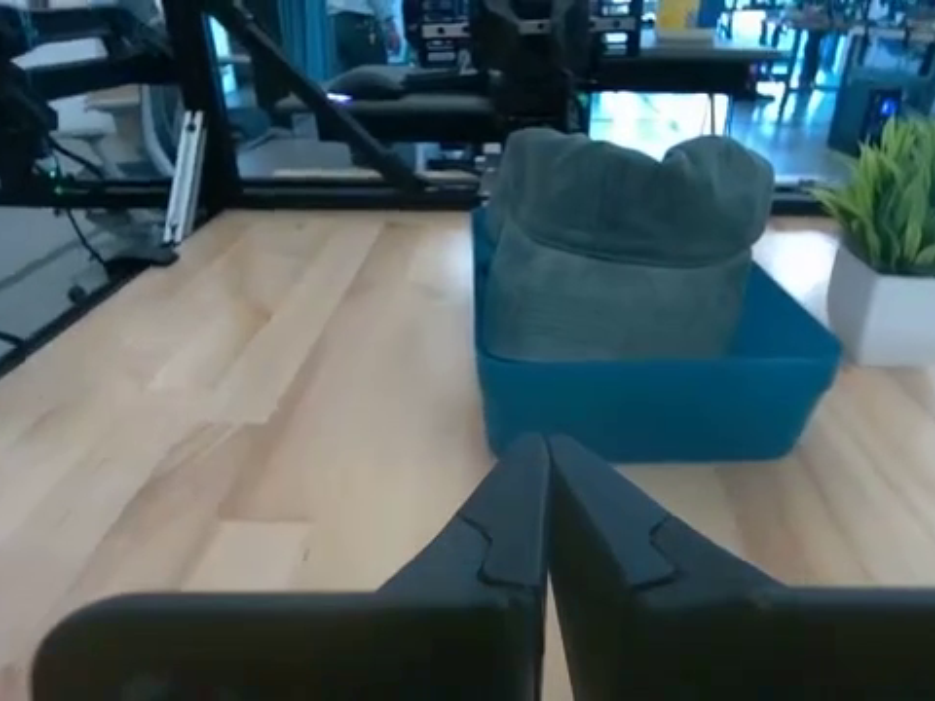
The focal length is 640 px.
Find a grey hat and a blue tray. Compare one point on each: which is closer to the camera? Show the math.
Grey hat: pixel (624, 232), depth ~ 35.1 cm
Blue tray: pixel (719, 407), depth ~ 31.2 cm
Compare the depths: 31.2 < 35.1
Closer to the camera: blue tray
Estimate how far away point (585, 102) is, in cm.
67.2
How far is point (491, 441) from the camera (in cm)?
33.0
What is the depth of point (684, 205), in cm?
34.4
